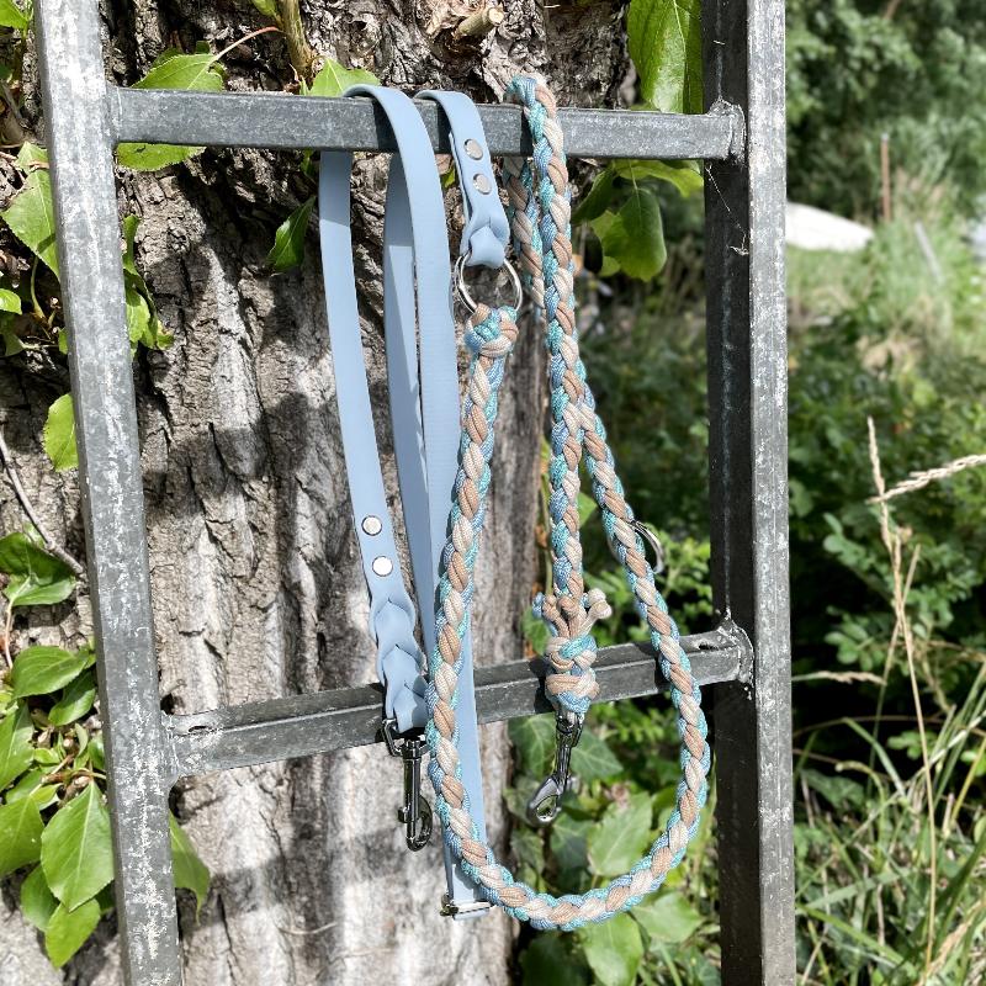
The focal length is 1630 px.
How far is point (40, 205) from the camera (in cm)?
90.0
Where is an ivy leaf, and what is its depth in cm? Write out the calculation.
Location: (174, 78)
Edges: (141, 170), (202, 42)
Apparent size = √((202 - 141)² + (170 - 42)²) = 142 px
Physical size ≈ 7.6 cm
Depth = focal length × physical size / apparent size = 1630 × 7.6 / 142 = 87.2 cm
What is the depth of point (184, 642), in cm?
104.1
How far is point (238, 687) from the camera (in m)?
1.053
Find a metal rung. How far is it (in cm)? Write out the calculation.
Location: (374, 130)
Edges: (112, 115), (738, 134)
Apparent size = √((738 - 112)² + (134 - 115)²) = 626 px
Physical size ≈ 30.2 cm
Depth = focal length × physical size / apparent size = 1630 × 30.2 / 626 = 78.6 cm
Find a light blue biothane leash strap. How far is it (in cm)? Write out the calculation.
Location: (406, 407)
Edges: (393, 93), (455, 912)
Apparent size = √((455 - 393)² + (912 - 93)²) = 821 px
Physical size ≈ 42.0 cm
Depth = focal length × physical size / apparent size = 1630 × 42.0 / 821 = 83.4 cm
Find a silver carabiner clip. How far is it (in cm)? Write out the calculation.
Location: (412, 786)
Edges: (395, 720), (422, 848)
Apparent size = √((422 - 395)² + (848 - 720)²) = 131 px
Physical size ≈ 6.6 cm
Depth = focal length × physical size / apparent size = 1630 × 6.6 / 131 = 82.1 cm
